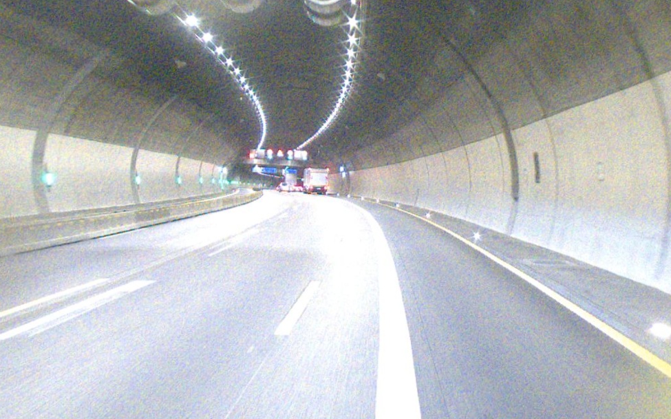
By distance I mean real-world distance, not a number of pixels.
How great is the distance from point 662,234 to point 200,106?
195 ft

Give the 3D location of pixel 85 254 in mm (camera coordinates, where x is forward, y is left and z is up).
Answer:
(23245, 5089, -872)

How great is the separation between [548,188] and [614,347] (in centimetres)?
1774

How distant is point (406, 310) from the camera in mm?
13172

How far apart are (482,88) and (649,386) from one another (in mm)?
26138

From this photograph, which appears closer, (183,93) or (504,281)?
(504,281)

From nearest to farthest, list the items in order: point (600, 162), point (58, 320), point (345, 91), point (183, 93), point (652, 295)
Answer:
point (58, 320) < point (652, 295) < point (600, 162) < point (183, 93) < point (345, 91)

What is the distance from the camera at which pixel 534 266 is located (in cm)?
1902

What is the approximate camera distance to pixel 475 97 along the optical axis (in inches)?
1424

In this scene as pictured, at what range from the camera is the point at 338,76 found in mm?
68180

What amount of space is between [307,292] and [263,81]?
201 ft

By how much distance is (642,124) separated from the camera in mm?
17644

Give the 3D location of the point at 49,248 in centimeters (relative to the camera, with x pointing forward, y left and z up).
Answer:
(2497, 623, -82)

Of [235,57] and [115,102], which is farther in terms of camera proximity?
[235,57]

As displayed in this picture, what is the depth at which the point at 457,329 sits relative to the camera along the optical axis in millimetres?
11360

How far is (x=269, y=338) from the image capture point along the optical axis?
35.8ft

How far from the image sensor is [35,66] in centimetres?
3751

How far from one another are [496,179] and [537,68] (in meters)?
13.6

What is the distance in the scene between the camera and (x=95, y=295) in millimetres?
15210

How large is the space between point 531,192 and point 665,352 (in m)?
20.5

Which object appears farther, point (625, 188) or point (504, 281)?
point (625, 188)

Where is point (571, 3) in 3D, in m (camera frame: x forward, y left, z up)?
(18.58, -4.01, 3.33)

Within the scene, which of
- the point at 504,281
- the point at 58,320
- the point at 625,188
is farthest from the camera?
the point at 625,188
